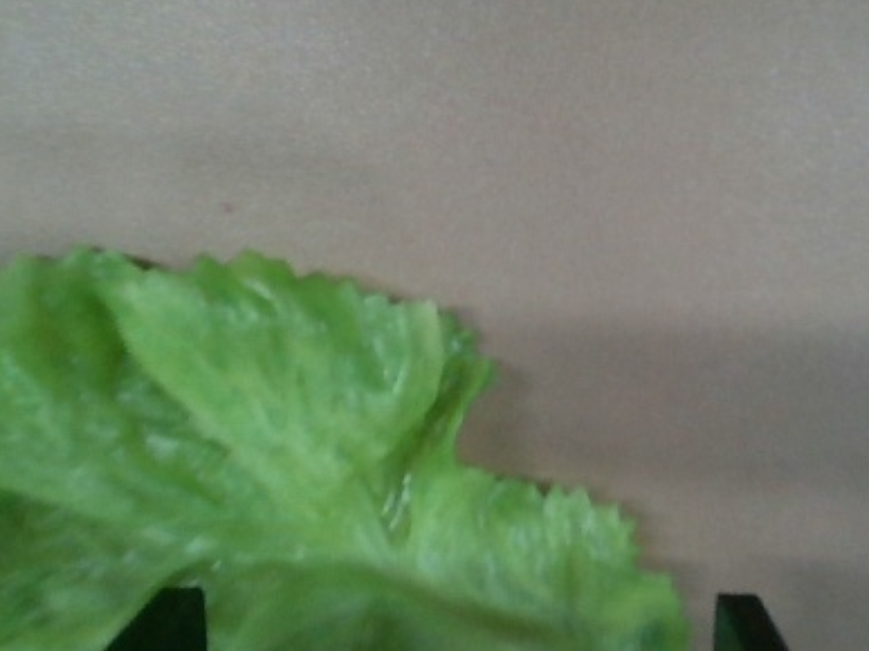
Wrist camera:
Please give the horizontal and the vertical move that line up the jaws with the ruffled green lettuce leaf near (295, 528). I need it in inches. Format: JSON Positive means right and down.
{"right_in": -1.3, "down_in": -0.6}
